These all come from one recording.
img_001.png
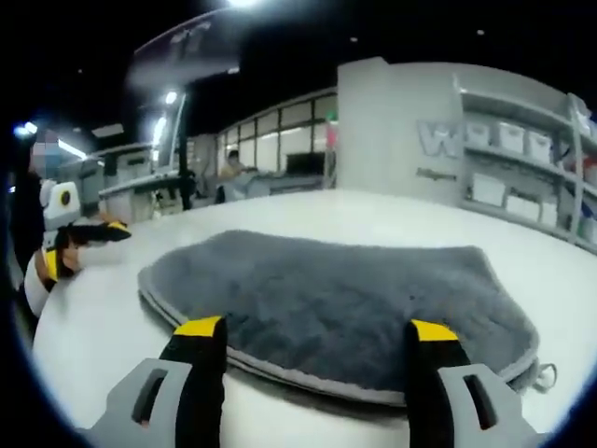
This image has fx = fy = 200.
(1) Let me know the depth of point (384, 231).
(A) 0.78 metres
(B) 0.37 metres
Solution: (B)
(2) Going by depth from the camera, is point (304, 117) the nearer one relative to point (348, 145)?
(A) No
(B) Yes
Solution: (A)
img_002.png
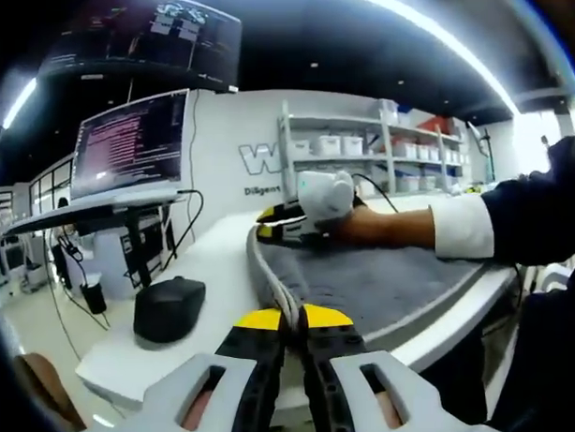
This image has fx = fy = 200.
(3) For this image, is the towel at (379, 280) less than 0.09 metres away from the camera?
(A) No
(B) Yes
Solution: (A)
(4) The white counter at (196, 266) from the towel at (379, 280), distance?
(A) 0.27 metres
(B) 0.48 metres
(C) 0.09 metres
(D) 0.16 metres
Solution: (A)
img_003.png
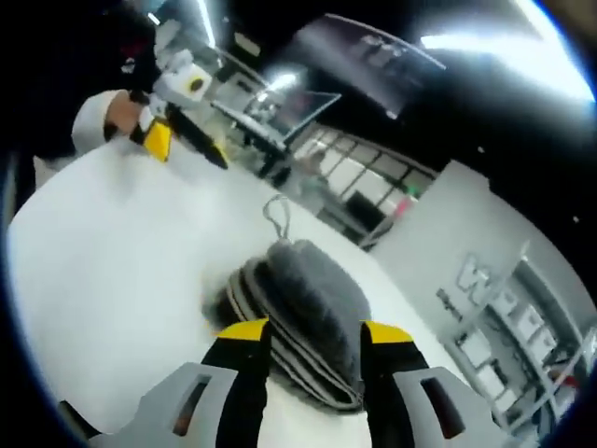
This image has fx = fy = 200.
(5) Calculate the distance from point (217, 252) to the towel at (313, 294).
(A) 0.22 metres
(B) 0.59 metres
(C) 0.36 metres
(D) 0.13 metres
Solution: (D)
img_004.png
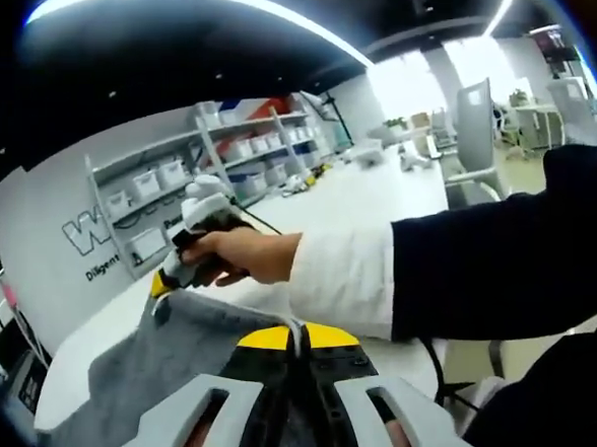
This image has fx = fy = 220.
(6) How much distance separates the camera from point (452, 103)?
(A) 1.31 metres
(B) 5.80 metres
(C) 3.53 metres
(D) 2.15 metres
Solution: (C)
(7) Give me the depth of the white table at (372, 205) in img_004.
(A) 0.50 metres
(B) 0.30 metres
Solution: (A)
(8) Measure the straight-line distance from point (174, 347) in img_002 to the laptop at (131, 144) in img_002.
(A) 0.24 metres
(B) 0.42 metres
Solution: (B)
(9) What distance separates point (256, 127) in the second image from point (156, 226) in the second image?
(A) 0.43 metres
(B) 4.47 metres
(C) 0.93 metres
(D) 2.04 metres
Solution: (D)
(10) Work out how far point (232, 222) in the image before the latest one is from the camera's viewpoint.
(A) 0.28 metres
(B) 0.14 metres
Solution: (A)
